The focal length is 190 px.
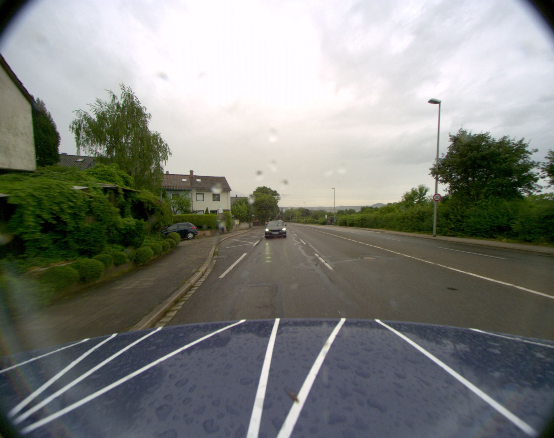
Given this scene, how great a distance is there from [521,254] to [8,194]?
56.5ft

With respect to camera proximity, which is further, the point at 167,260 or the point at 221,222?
the point at 221,222

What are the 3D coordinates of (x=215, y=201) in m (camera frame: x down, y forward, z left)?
(-3.33, 32.35, 10.39)

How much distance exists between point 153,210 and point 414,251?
11886mm

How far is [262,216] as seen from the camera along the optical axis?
52219 mm

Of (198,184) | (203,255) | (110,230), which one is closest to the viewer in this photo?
(110,230)

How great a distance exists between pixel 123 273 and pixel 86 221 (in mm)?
1824

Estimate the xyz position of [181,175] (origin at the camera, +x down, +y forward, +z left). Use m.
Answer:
(-7.89, 33.73, 16.69)

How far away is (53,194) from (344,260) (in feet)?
28.1

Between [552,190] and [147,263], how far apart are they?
1952 cm

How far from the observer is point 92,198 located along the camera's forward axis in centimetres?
505

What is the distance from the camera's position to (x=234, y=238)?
756 inches

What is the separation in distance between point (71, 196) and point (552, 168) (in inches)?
787

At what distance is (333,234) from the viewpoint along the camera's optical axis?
65.7ft

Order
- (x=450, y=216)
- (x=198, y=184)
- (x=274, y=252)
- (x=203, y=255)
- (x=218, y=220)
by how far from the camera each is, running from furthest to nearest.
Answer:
1. (x=198, y=184)
2. (x=218, y=220)
3. (x=450, y=216)
4. (x=274, y=252)
5. (x=203, y=255)

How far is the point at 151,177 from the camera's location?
69.4 feet

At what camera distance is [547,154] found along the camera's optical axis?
1064 centimetres

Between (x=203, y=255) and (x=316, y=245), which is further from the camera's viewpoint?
(x=316, y=245)

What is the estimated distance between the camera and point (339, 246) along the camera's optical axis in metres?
11.6

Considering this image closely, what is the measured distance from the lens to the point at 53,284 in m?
3.57

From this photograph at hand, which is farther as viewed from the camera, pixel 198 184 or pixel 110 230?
pixel 198 184

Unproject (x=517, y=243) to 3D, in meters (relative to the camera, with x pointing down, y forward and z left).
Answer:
(1.29, 11.09, -13.63)

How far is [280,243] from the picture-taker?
14.5m
